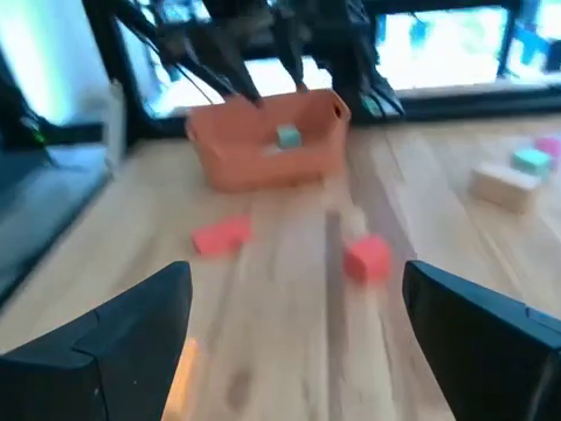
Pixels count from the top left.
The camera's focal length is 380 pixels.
[INFO] the red block at 217,239 offset from gripper (L/R): 6.1 centimetres left
[INFO] the green block at 532,161 left or right of hand: Right
